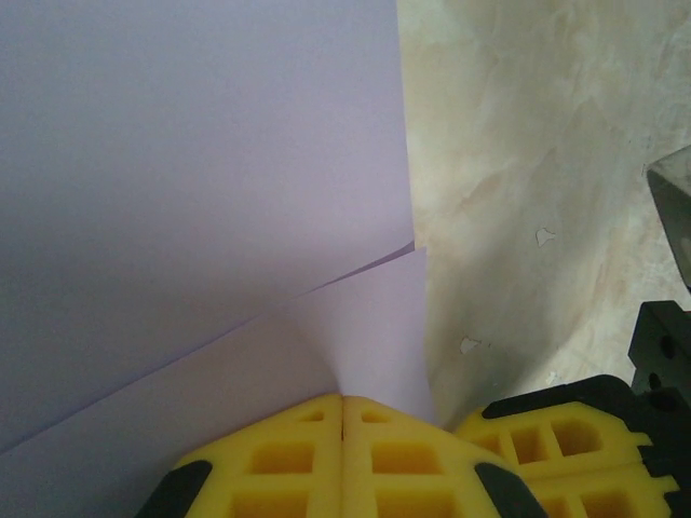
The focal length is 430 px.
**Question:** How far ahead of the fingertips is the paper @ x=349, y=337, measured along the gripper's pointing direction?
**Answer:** roughly 0.7 cm

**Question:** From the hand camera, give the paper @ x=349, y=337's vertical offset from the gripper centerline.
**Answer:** up by 1.6 cm

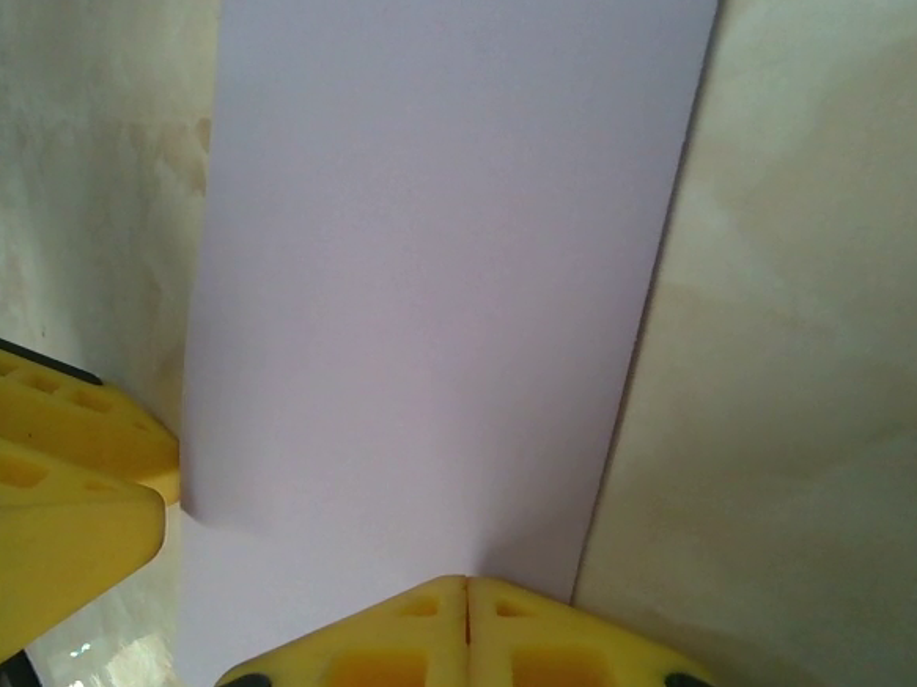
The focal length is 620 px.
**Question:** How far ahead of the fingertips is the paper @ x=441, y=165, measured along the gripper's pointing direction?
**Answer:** roughly 2.3 cm

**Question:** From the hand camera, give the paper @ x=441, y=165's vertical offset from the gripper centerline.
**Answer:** up by 6.1 cm

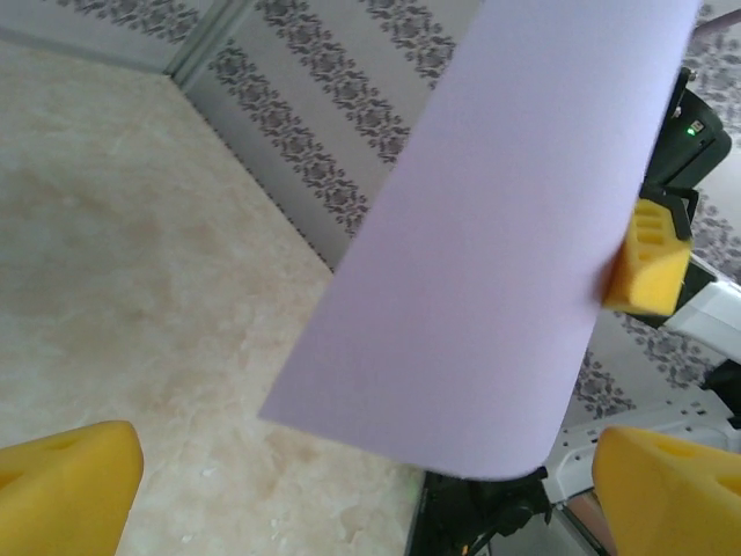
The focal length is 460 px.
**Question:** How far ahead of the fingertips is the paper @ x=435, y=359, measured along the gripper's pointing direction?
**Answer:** roughly 6.9 cm

